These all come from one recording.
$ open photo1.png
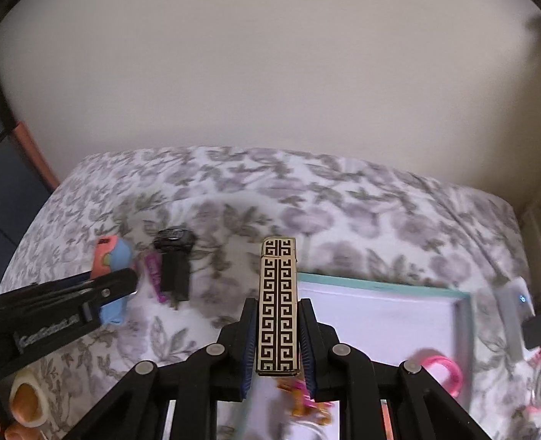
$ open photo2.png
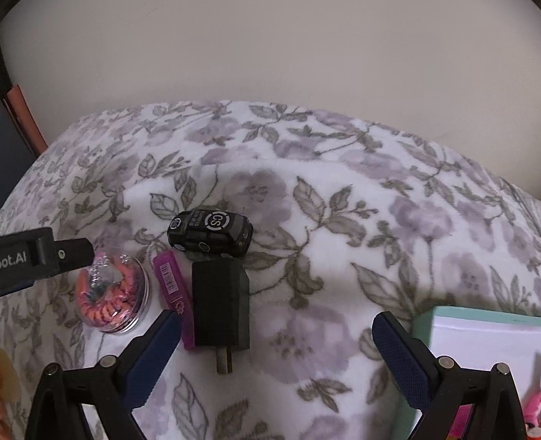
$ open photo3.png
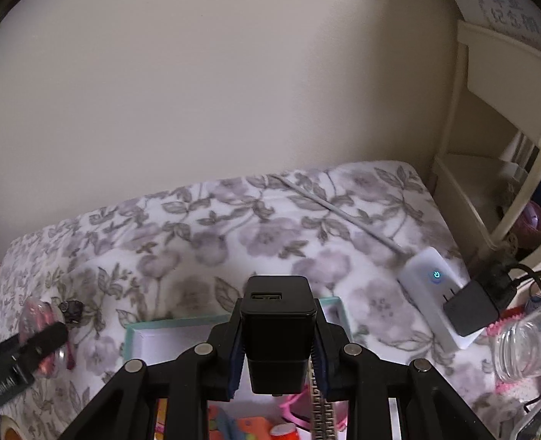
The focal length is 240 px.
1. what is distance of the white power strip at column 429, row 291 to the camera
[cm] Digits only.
18.7
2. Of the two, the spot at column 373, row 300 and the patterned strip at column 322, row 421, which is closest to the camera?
patterned strip at column 322, row 421
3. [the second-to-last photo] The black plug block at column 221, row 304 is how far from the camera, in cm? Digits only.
12.1
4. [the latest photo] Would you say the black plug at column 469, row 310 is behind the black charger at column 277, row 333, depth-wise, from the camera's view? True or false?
true
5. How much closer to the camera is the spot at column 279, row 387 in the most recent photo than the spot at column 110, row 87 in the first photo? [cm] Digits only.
35.6
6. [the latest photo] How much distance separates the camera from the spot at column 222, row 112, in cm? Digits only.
32.9
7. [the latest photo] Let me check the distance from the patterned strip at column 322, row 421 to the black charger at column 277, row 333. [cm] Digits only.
11.9
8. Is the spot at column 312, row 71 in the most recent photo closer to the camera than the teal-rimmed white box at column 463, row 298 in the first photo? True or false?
false
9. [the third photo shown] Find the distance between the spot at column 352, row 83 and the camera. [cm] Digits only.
29.9
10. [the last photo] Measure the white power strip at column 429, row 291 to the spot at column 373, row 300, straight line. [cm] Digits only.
6.2
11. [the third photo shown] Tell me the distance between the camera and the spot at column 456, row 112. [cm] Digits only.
27.8
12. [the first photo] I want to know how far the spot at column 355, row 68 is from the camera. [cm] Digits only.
29.6
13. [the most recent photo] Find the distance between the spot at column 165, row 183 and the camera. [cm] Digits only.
40.4
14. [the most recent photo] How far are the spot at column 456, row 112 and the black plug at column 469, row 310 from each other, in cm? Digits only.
33.9
